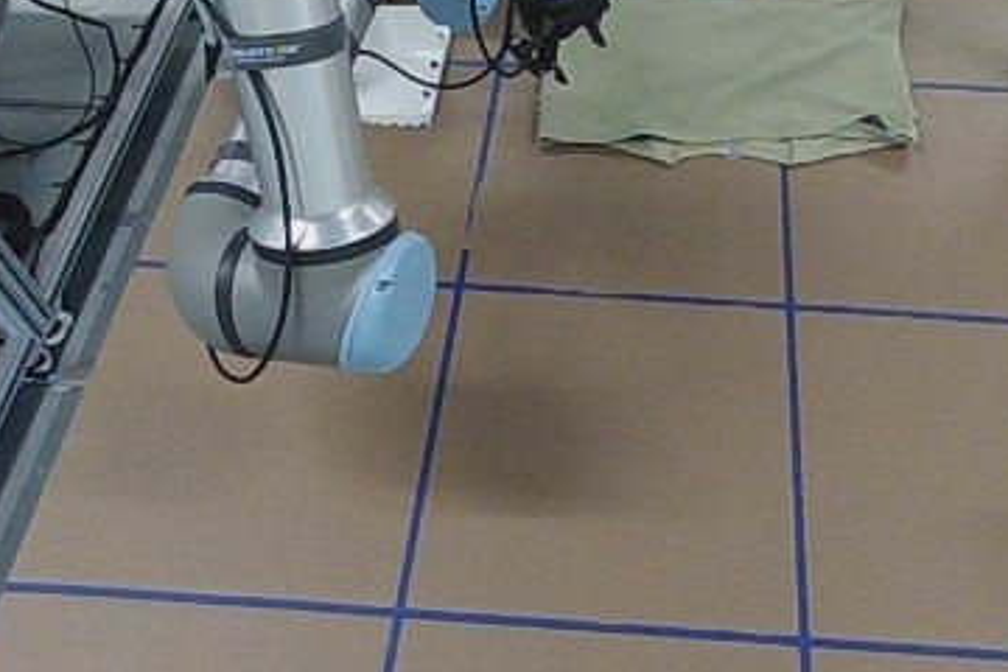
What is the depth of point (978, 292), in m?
1.254
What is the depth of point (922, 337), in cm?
121.6
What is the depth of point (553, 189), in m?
1.340
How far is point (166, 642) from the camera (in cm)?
100.3
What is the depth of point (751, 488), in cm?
109.2
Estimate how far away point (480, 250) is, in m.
1.280
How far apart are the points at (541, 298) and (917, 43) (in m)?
0.710
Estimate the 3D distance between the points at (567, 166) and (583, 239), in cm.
12.2
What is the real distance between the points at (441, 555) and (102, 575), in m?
0.339
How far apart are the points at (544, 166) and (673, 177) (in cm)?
17.0
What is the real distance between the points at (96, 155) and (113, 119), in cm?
12.4
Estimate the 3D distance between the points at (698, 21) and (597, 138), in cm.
27.7
